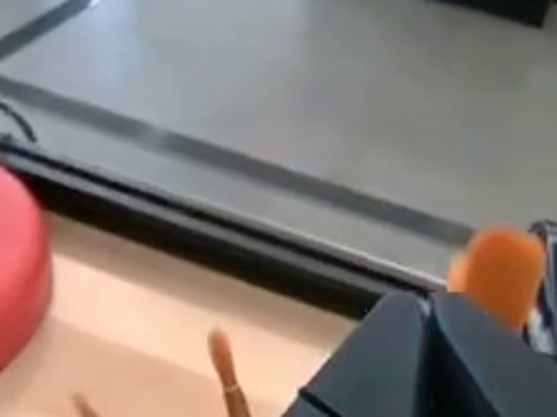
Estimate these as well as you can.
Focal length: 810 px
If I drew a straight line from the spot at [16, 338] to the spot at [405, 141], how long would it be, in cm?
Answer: Approximately 172.1 centimeters.
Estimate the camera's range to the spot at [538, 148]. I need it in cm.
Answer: Approximately 198.8 centimeters.
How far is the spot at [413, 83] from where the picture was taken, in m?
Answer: Approximately 2.190 meters.
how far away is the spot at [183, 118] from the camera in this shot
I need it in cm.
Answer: Approximately 196.8 centimeters.
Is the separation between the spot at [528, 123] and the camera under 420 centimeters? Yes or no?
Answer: Yes.
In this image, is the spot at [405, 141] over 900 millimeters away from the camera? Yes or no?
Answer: Yes.
